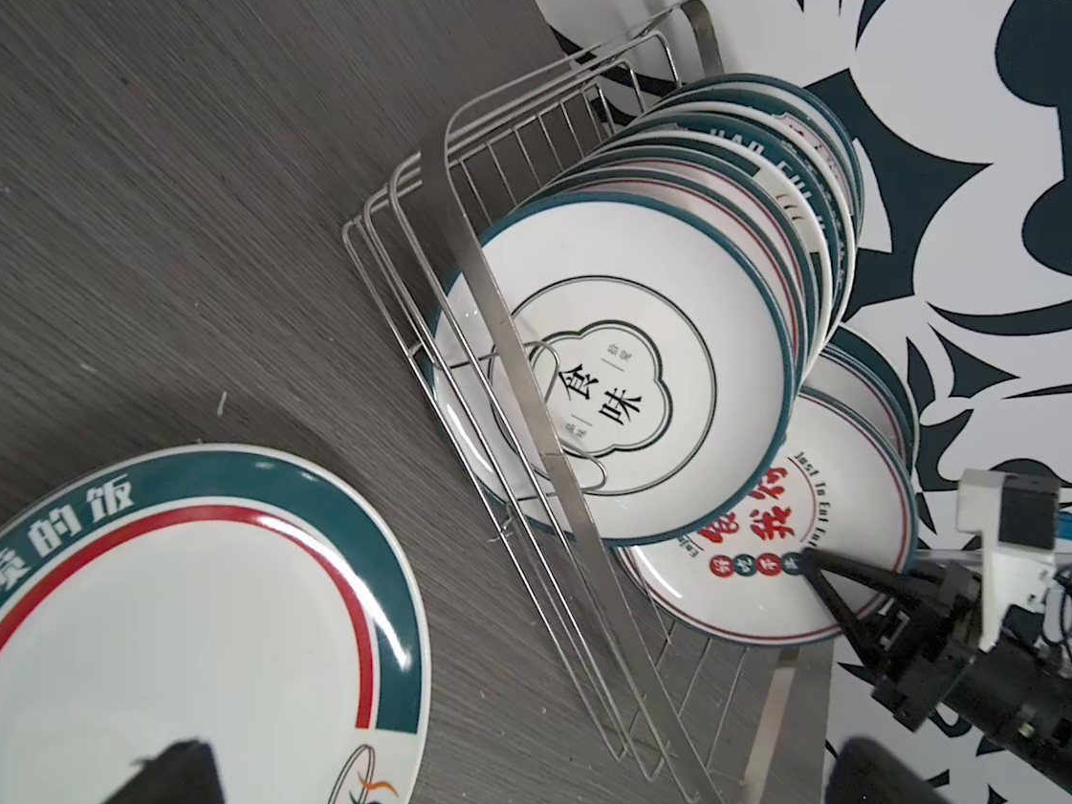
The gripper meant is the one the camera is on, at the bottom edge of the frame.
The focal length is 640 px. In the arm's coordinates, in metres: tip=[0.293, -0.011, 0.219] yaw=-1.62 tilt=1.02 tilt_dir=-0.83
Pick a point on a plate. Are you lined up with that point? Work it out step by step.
Plate: at (196, 597)
Where the gripper would land if lowered straight down: (90, 652)
Gap right in the image ~ 0.033 m
Gap up in the image ~ 0.015 m
Image right, in the arm's axes = (cos(yaw), sin(yaw)) = (cos(-1.62), sin(-1.62)) = (-0.049, -0.999)
Image up, in the arm's axes = (-sin(yaw), cos(yaw)) = (0.999, -0.049)
Move = gap right * image right + gap up * image up = 0.033 * (-0.049, -0.999) + 0.015 * (0.999, -0.049) = (0.013, -0.034) m
Goal = tip + move = (0.293, -0.011) + (0.013, -0.034) = (0.306, -0.045) m
Length of the move = sqrt(0.013**2 + (-0.034)**2) = 0.036 m
Lined up (within 0.02 m)? 0.036 >= 0.02, so no
